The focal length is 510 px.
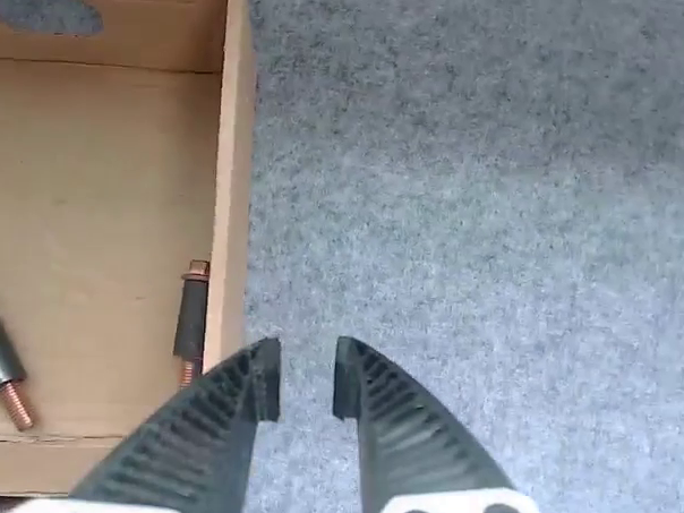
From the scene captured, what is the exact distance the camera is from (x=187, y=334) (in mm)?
239

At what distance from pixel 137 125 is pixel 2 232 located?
8.5 cm

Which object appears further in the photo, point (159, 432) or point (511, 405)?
point (511, 405)

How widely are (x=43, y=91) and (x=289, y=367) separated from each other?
0.632 feet

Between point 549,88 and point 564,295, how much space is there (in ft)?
0.38

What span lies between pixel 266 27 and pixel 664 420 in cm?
29.1

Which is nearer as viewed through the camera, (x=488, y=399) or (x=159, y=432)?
(x=159, y=432)

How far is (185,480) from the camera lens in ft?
0.27

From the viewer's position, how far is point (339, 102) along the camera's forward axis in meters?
0.28

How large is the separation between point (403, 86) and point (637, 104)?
0.425 feet

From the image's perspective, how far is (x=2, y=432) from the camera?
0.23 metres

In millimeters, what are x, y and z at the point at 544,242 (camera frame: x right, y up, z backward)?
(106, 7, -272)

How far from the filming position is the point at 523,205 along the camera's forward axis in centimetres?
27.5

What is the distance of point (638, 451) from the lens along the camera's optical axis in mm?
256

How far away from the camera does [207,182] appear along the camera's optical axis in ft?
0.87

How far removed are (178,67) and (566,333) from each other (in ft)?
0.80

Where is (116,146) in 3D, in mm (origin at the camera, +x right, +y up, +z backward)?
(-117, 57, -265)

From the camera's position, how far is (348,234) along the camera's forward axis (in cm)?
26.7

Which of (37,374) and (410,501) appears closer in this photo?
(410,501)

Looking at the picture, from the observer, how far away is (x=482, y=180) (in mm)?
276

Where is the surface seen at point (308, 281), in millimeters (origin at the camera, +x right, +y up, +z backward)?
(-17, -13, -261)
